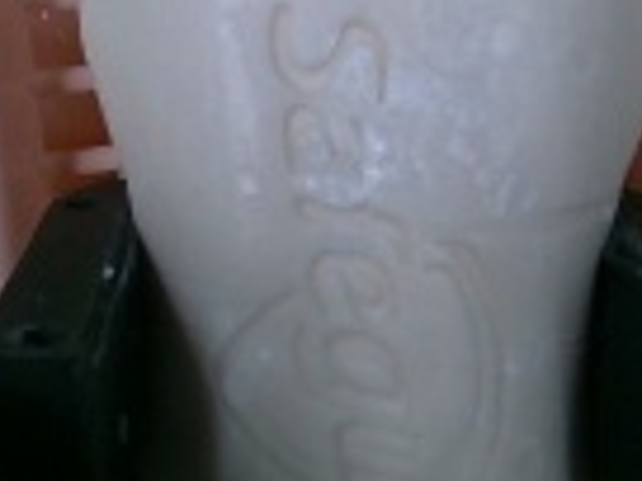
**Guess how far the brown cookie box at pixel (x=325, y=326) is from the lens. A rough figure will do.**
Not in frame

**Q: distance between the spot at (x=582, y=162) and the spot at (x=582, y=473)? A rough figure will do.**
1 inch

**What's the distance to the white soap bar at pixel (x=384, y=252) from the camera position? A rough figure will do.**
3 inches

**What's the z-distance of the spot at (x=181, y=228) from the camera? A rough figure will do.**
3 inches

